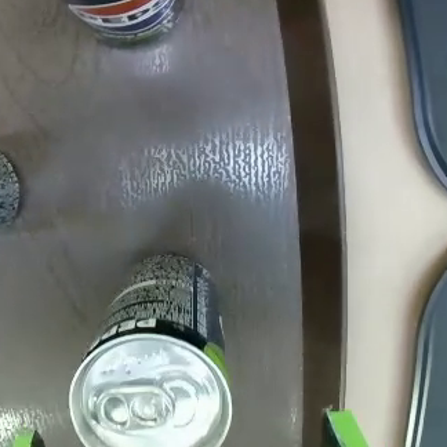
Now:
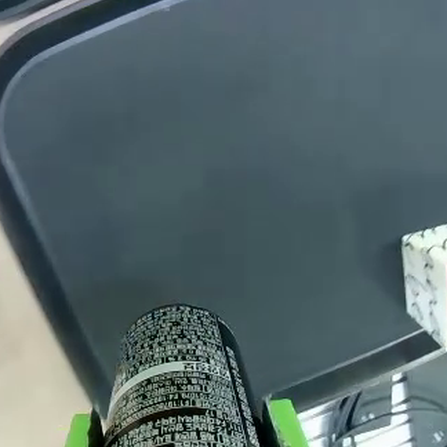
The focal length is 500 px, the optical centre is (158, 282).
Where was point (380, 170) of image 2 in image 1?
out of view
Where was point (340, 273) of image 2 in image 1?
out of view
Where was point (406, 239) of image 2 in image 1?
out of view
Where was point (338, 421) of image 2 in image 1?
out of view
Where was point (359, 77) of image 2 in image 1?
out of view
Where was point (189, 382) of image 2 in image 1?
moved
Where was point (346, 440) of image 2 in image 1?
out of view
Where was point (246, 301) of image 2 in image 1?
out of view
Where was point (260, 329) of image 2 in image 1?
out of view
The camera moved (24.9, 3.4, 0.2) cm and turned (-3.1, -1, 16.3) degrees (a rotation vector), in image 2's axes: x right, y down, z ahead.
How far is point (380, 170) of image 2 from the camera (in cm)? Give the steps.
In image 1: out of view, so can't triangulate
Depth by eye: about 26.2 cm
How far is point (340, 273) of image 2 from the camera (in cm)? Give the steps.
In image 1: out of view, so can't triangulate
Depth by eye: about 28.3 cm
